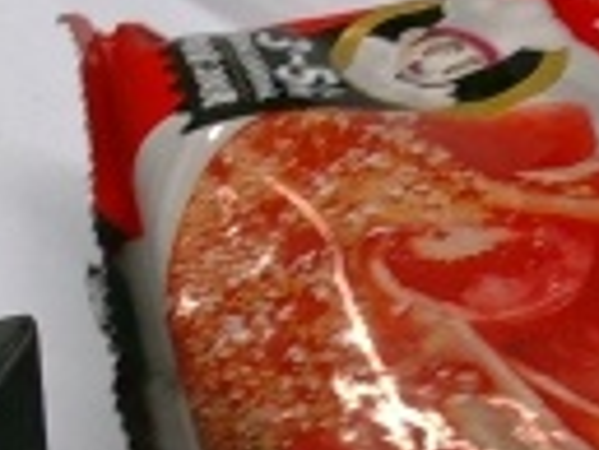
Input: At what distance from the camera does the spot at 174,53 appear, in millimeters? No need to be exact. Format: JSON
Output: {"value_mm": 166}
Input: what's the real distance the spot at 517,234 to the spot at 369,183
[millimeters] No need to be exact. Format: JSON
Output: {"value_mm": 21}
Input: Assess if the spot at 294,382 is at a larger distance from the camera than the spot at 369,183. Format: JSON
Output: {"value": false}
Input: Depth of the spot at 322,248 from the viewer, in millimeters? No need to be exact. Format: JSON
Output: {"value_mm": 134}
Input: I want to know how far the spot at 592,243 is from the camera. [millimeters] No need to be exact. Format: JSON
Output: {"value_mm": 137}
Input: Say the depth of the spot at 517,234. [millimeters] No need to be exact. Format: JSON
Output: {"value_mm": 137}
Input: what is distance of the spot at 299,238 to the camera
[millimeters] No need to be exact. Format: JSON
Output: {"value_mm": 135}
